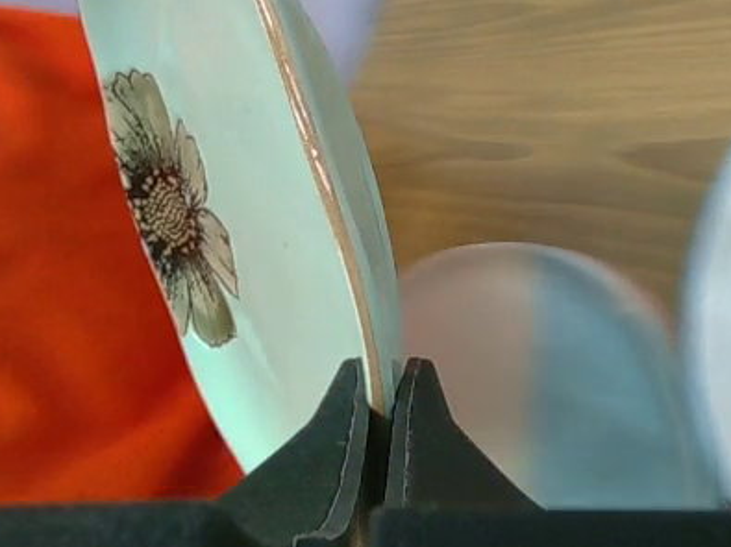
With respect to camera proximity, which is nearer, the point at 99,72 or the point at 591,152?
the point at 99,72

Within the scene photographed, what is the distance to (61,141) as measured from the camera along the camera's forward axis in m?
0.322

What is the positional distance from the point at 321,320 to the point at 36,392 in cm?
19.2

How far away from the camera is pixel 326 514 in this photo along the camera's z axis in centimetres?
7.5

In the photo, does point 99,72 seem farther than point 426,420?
Yes

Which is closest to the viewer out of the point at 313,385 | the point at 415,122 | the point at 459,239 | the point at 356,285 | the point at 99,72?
the point at 356,285

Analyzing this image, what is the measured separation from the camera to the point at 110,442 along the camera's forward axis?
33.4 centimetres

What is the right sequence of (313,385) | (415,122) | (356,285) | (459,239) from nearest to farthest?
(356,285) → (313,385) → (459,239) → (415,122)

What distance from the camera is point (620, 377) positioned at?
0.226 metres

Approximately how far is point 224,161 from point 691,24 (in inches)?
7.85

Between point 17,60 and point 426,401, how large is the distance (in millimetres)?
281

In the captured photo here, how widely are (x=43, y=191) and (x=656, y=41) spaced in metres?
0.263

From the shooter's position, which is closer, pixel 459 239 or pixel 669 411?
pixel 669 411

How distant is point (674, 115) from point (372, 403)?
213 millimetres

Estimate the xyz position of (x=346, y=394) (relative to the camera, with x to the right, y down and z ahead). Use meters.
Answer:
(-0.003, 0.020, 0.123)

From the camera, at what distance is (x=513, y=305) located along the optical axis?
272 millimetres

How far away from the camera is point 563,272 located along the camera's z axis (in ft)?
0.838

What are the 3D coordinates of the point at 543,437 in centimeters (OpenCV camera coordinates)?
(6.0, 5.6, 24.2)

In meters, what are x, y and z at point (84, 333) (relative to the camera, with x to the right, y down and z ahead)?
(-0.124, 0.027, 0.329)

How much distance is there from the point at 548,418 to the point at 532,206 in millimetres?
109

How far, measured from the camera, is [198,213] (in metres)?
0.233

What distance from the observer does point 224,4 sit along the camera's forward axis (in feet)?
0.508

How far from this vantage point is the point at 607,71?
308 millimetres
